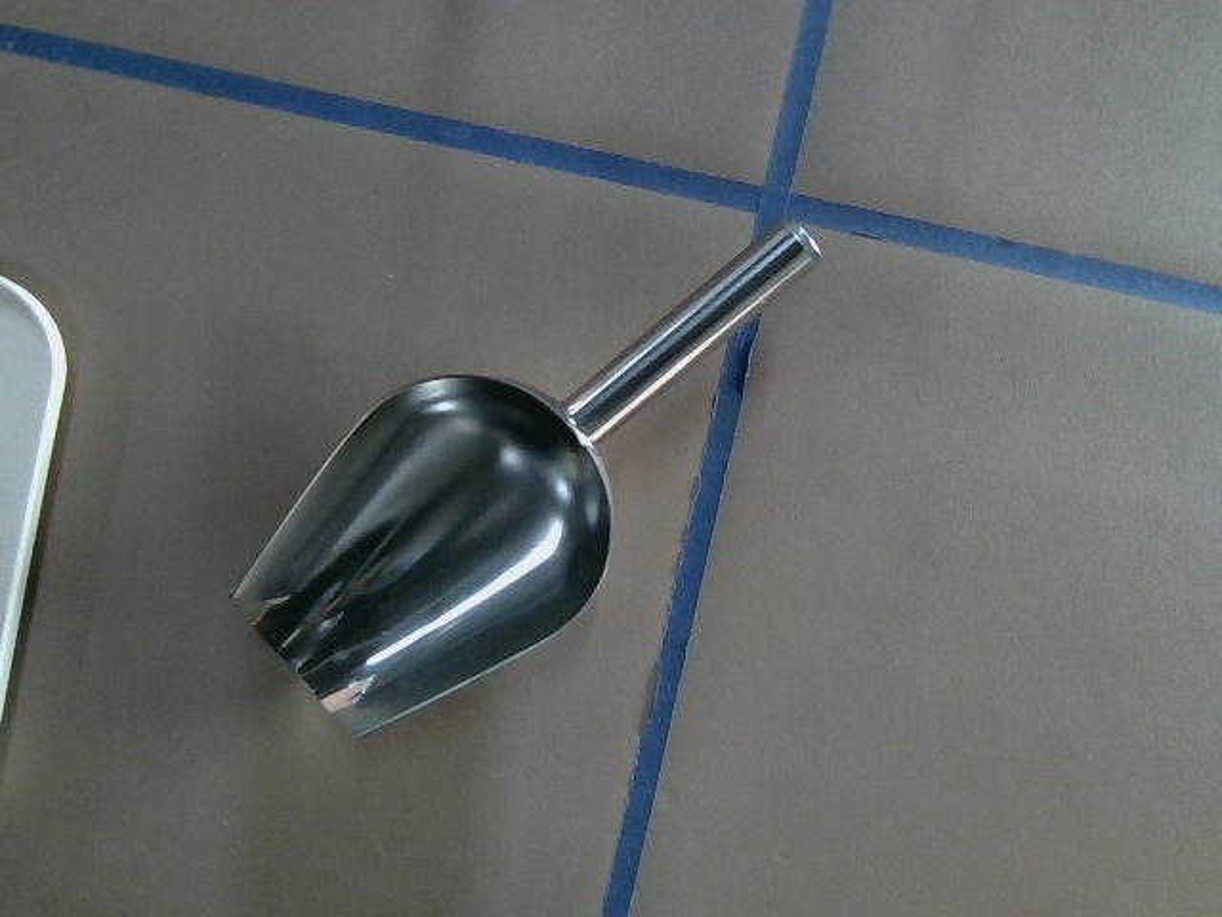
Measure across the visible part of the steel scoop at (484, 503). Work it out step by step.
Physical size ≈ 23.5 cm
Edge pixels: (295, 670), (801, 225)
Size in the image = √((801 − 295)² + (670 − 225)²) = 674 px
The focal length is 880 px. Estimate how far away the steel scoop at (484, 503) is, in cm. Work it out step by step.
Distance = focal length × physical size / size in the image = 880 × 23.5 / 674 = 30.7 cm
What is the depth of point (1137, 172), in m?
0.327
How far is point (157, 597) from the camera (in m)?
0.335
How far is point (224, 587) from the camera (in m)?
0.335
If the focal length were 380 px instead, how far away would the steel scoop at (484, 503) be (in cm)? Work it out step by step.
Distance = focal length × physical size / size in the image = 380 × 23.5 / 674 = 13.2 cm
